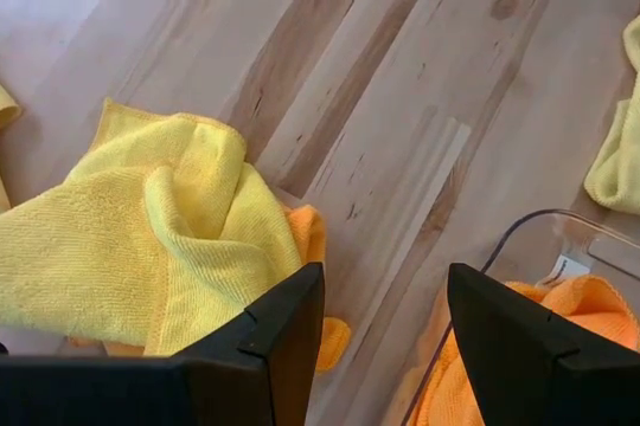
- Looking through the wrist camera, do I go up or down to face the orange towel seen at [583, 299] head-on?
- Down
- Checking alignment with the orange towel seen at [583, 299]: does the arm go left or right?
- Right
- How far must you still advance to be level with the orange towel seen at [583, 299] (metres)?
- 0.089 m
